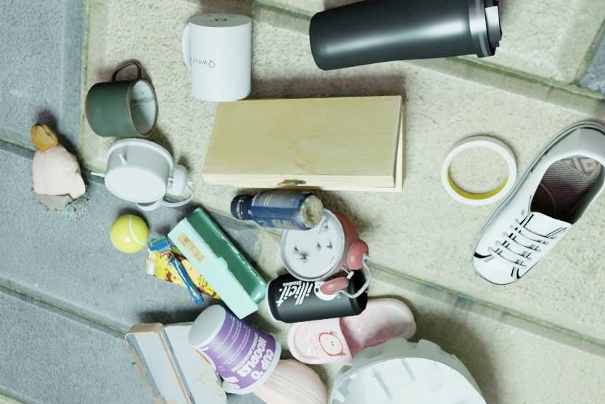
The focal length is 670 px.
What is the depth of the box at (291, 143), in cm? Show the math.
Endpoints: (208, 144), (403, 143)
Real span ≈ 26.5 cm
Span in pixels = sqrt((403 - 208)^2 + (144 - 143)^2) = 195 px
Depth = focal length * real span / span in pixels = 670 * 26.5 / 195 = 91.1 cm
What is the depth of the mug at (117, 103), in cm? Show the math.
Endpoints: (131, 60), (131, 137)
Real span ≈ 11.7 cm
Span in pixels = 137 - 60 = 77 px
Depth = focal length * real span / span in pixels = 670 * 11.7 / 77 = 101.8 cm
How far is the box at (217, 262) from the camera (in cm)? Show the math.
Endpoints: (180, 220), (258, 309)
Real span ≈ 19.0 cm
Span in pixels = sqrt((258 - 180)^2 + (309 - 220)^2) = 118 px
Depth = focal length * real span / span in pixels = 670 * 19.0 / 118 = 107.9 cm
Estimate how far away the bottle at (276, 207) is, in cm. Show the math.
Endpoints: (230, 206), (323, 212)
Real span ≈ 13.8 cm
Span in pixels = sqrt((323 - 230)^2 + (212 - 206)^2) = 93 px
Depth = focal length * real span / span in pixels = 670 * 13.8 / 93 = 99.4 cm
